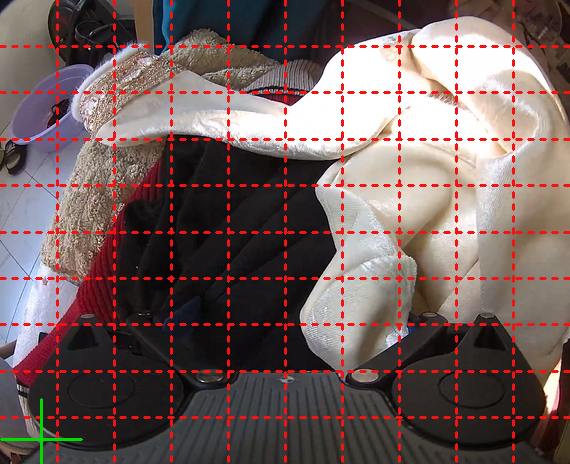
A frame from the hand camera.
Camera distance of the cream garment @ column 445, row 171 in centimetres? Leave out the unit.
10.6
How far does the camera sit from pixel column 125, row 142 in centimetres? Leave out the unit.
16.5
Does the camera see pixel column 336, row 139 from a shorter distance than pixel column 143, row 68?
Yep
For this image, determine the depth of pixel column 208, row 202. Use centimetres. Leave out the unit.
14.4
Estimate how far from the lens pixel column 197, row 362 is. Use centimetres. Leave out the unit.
6.4
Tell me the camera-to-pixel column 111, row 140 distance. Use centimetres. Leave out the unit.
16.8
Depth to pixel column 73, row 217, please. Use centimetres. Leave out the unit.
15.4
